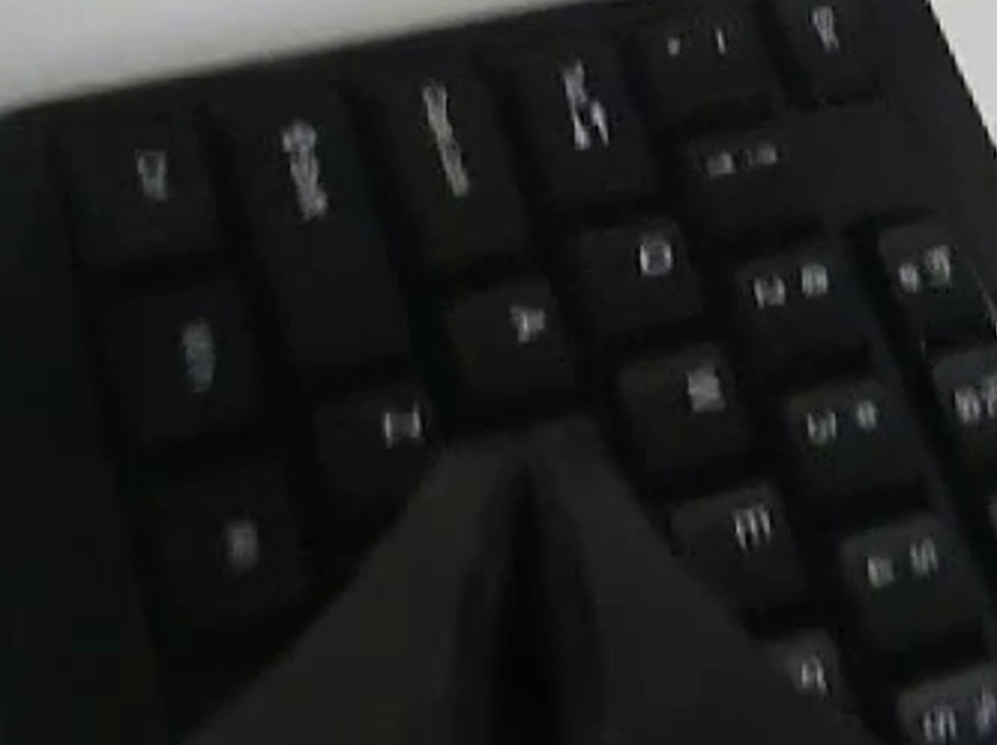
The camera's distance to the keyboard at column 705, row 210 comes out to 19.5 cm.
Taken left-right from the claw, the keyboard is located 2.6 cm right.
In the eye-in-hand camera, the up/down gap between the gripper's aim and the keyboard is 0.6 cm up.
